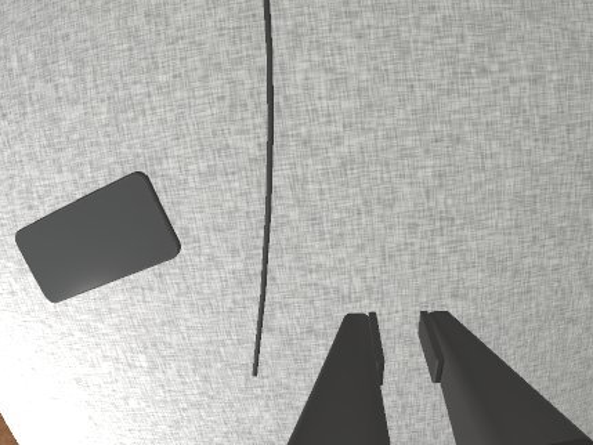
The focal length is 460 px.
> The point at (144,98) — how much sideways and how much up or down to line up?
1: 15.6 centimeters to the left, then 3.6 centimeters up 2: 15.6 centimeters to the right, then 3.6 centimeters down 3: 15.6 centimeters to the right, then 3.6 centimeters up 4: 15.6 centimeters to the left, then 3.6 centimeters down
1: 15.6 centimeters to the left, then 3.6 centimeters up
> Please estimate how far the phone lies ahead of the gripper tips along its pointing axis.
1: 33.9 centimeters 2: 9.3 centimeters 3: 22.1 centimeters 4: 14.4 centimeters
3: 22.1 centimeters
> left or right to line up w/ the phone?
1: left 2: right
1: left
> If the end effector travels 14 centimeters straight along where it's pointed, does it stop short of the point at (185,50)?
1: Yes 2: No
1: Yes
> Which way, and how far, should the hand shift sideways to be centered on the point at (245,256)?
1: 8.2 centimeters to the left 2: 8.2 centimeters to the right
1: 8.2 centimeters to the left
